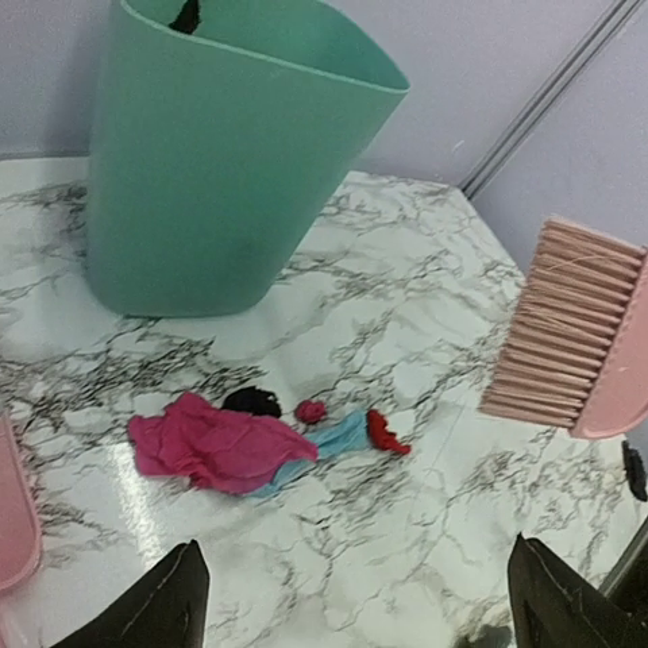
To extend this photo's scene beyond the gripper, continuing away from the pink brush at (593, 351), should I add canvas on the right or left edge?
left

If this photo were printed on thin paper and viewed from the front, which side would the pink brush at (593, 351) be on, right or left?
right

